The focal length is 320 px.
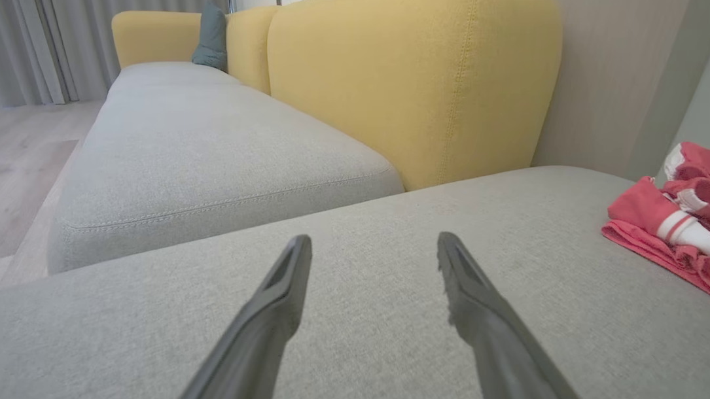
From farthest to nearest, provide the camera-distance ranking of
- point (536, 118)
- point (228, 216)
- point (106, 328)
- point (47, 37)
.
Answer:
point (47, 37)
point (536, 118)
point (228, 216)
point (106, 328)

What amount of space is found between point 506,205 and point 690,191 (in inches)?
6.52

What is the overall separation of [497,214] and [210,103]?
0.86m

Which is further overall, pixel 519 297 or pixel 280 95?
pixel 280 95

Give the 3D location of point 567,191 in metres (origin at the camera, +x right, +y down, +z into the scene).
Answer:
(0.299, -0.011, 0.431)

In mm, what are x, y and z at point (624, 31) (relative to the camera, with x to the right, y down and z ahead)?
(494, -310, 555)

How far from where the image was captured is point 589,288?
0.771 feet

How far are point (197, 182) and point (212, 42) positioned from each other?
1.94 meters

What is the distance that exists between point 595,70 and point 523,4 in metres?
0.21

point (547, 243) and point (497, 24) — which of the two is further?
point (497, 24)

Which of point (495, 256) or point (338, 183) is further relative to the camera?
point (338, 183)

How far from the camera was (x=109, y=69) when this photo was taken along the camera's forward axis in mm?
2878

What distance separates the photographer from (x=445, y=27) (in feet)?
1.78

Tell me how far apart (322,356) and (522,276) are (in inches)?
6.68

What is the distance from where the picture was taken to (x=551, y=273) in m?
0.25

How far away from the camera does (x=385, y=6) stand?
68.1 centimetres

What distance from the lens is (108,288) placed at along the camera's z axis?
246 mm

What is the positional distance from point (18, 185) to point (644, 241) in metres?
1.90

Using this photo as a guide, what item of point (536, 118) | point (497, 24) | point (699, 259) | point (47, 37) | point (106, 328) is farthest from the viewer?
point (47, 37)

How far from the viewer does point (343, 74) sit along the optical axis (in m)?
0.85

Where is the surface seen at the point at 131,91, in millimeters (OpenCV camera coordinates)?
(-772, -372, 1140)

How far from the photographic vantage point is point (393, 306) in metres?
0.22

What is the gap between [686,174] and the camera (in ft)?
0.96
